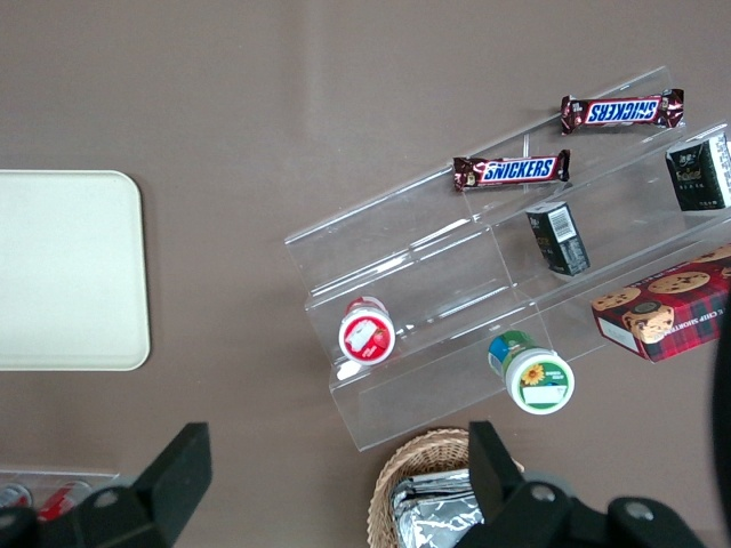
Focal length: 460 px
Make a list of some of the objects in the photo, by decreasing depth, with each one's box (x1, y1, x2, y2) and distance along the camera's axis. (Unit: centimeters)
wicker basket: [368, 429, 468, 548]; 59.2 cm
clear plastic tiered shelf: [286, 113, 728, 450]; 57.5 cm
silver foil package: [391, 469, 482, 548]; 52.3 cm
chocolate candy bar: [453, 150, 570, 192]; 51.9 cm
small black box: [527, 202, 591, 276]; 44.2 cm
white round container: [338, 297, 396, 365]; 40.0 cm
white round container: [489, 331, 575, 414]; 34.8 cm

